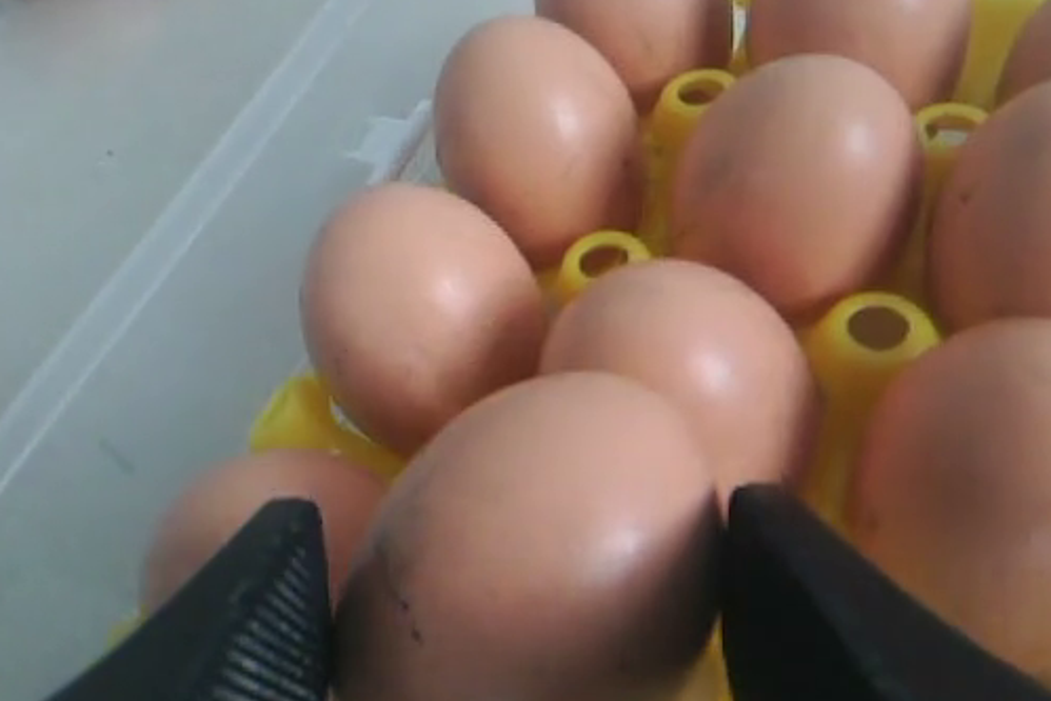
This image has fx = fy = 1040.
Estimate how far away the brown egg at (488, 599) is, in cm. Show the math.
Real size ≈ 4.0 cm
Edges: (342, 599), (715, 599)
Size in the image = 715 − 342 = 373 px
Depth = focal length × real size / size in the image = 1040 × 4.0 / 373 = 11.2 cm
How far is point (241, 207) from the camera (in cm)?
29.1
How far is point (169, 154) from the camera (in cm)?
31.3
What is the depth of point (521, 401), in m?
0.12
